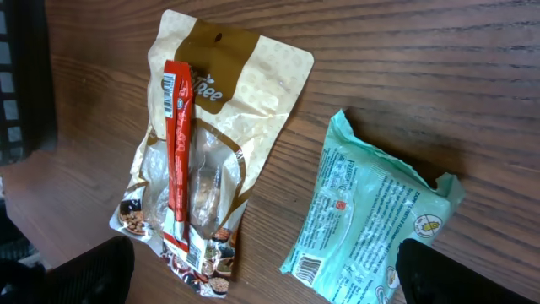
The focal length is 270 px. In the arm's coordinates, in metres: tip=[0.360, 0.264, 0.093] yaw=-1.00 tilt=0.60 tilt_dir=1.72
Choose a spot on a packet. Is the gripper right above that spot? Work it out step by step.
Packet: pixel (250, 68)
Spot straight below the gripper: (335, 191)
Offset right in the picture ≈ -0.068 m
Offset up in the picture ≈ 0.071 m
Picture right, in the arm's axes = (cos(yaw), sin(yaw)) = (cos(-1.00), sin(-1.00)) = (0.540, -0.841)
Picture up, in the arm's axes = (-sin(yaw), cos(yaw)) = (0.841, 0.540)
Move = offset right * picture right + offset up * picture up = -0.068 * (0.540, -0.841) + 0.071 * (0.841, 0.540) = (0.023, 0.096) m
New position = tip + move = (0.360, 0.264) + (0.023, 0.096) = (0.383, 0.360) m
Distance to move = sqrt(0.023^2 + 0.096^2) = 0.099 m
Lined up (within 0.02 m)? 0.099 >= 0.02, so no
